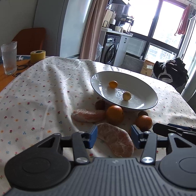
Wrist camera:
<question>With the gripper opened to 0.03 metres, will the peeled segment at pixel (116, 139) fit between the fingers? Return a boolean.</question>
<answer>false</answer>
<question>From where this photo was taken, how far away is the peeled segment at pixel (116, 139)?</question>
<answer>Around 0.198 metres.</answer>
